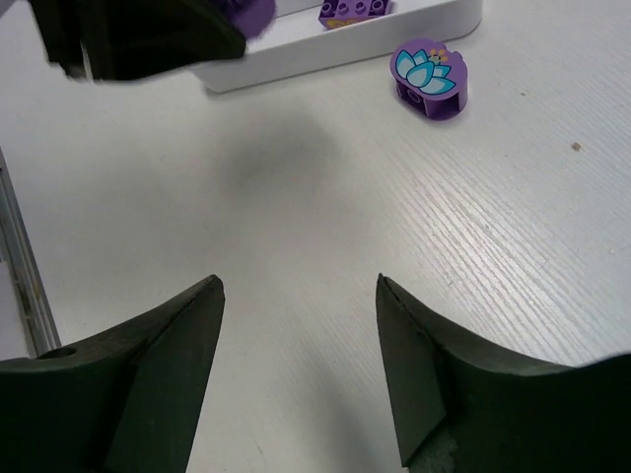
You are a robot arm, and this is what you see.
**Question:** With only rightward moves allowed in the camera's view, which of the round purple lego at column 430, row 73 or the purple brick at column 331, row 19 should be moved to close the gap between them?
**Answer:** The purple brick

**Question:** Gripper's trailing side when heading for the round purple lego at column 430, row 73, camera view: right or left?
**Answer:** Left

